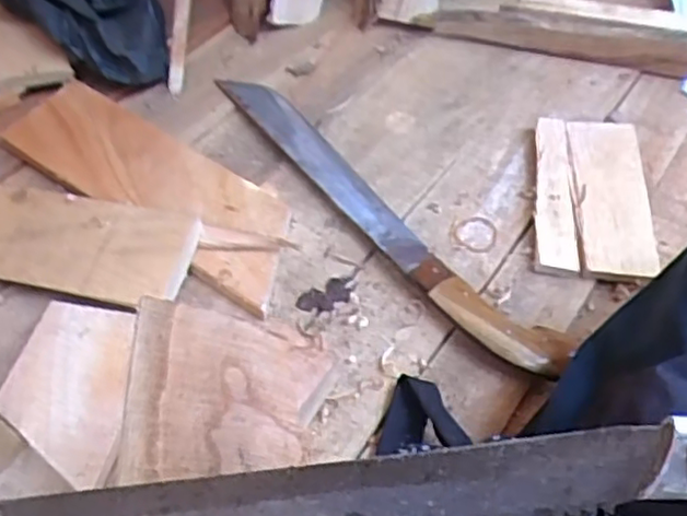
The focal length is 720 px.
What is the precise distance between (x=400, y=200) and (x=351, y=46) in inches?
9.54

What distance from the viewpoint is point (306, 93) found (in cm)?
74.8

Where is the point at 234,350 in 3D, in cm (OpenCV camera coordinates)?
(-4.9, 4.2, 32.5)

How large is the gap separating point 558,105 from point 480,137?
9.7cm

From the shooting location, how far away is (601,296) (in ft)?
1.932

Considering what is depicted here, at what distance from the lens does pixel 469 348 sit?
1.790ft

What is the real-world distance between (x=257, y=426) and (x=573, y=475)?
0.133 m

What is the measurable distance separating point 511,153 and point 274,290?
27.4 centimetres

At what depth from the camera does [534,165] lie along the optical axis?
26.49 inches

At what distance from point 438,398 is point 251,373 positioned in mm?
220

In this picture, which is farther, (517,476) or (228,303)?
(228,303)

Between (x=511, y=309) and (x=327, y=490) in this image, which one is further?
(x=511, y=309)

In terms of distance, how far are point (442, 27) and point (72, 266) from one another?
47.7 centimetres

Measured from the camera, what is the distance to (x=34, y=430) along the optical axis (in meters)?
0.485

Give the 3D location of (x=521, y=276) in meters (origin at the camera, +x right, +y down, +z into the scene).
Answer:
(0.148, 0.015, 0.599)

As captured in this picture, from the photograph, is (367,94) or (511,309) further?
(367,94)

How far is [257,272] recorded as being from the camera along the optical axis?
0.571m

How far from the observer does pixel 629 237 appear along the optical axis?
61.3 cm

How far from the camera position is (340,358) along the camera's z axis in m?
0.545

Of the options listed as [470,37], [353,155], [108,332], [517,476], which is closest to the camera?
[517,476]

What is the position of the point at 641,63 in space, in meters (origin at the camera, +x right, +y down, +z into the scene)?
(0.314, -0.205, 0.761)

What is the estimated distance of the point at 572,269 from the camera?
588 millimetres

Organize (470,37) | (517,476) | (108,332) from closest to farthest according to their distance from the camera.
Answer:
(517,476) < (108,332) < (470,37)
